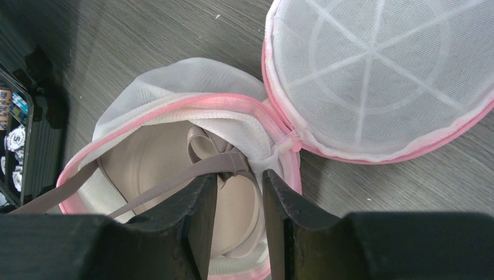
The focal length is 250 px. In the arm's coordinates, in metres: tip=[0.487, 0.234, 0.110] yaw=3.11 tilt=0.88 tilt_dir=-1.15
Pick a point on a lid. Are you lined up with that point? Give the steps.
Lid: pixel (378, 69)
Where the gripper would land if it went straight down: (241, 172)
Gap right in the image ≈ 0.071 m
Gap up in the image ≈ 0.065 m
Image right, in the arm's axes = (cos(yaw), sin(yaw)) = (cos(3.11), sin(3.11)) = (-1.000, 0.032)
Image up, in the arm's axes = (-sin(yaw), cos(yaw)) = (-0.032, -1.000)
Move = gap right × image right + gap up × image up = 0.071 × (-1.000, 0.032) + 0.065 × (-0.032, -1.000) = (-0.073, -0.063) m
Target = tip + move = (0.487, 0.234) + (-0.073, -0.063) = (0.414, 0.171) m
Length of the move = √((-0.073)² + (-0.063)²) = 0.096 m
Lined up (within 0.02 m)? 0.096 ≥ 0.02, so no
